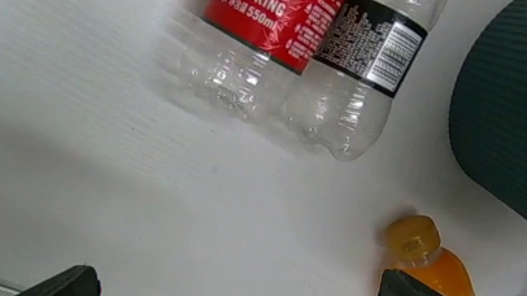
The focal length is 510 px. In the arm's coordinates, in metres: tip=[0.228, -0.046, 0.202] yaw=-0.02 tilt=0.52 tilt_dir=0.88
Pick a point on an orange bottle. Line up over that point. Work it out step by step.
Orange bottle: at (417, 252)
Going straight down, the gripper lands at: (140, 109)
Offset right in the image: about 0.191 m
Offset up in the image: about -0.117 m
Image right, in the arm's axes = (cos(yaw), sin(yaw)) = (cos(-0.02), sin(-0.02)) = (1.000, -0.020)
Image up, in the arm's axes = (-sin(yaw), cos(yaw)) = (0.020, 1.000)
Move = offset right * image right + offset up * image up = 0.191 * (1.000, -0.020) + (-0.117) * (0.020, 1.000) = (0.189, -0.121) m
New position = tip + move = (0.228, -0.046) + (0.189, -0.121) = (0.417, -0.167) m
Length of the move = sqrt(0.189^2 + (-0.121)^2) = 0.224 m
Lined up to begin with (within 0.02 m)? 0.224 >= 0.02, so no
